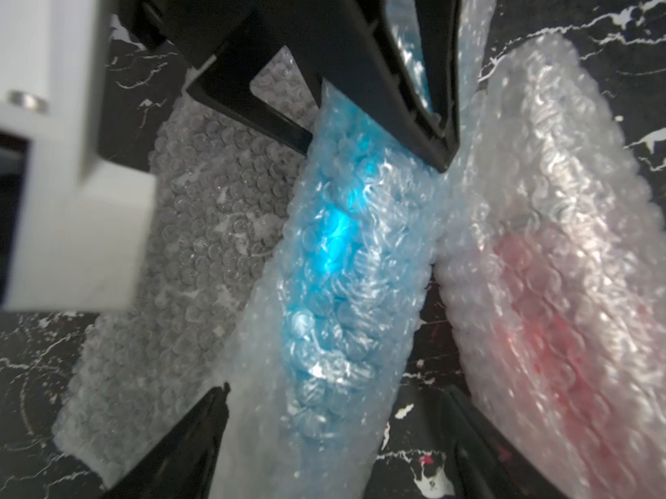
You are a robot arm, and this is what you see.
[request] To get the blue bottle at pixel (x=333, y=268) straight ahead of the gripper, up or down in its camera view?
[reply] up
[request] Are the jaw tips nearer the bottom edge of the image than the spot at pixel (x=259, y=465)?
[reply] no
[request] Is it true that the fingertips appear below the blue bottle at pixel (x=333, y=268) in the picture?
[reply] yes
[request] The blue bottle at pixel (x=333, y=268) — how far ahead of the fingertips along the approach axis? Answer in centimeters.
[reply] 2.1 centimetres
